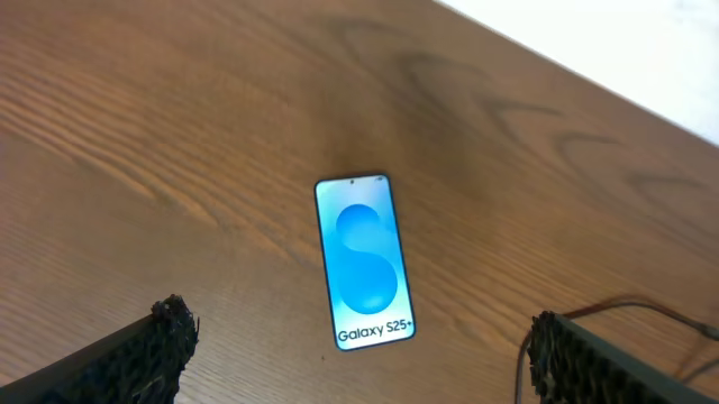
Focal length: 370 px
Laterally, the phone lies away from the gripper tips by 0.6 centimetres right.
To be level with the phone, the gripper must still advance 19.6 centimetres.
